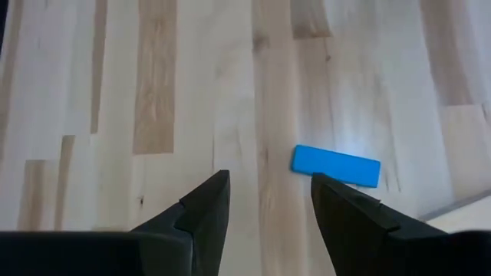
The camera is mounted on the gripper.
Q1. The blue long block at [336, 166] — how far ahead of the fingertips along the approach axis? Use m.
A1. approx. 0.104 m

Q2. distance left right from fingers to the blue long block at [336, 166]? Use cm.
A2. right by 6.8 cm

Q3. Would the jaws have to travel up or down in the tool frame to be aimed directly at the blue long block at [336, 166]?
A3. down

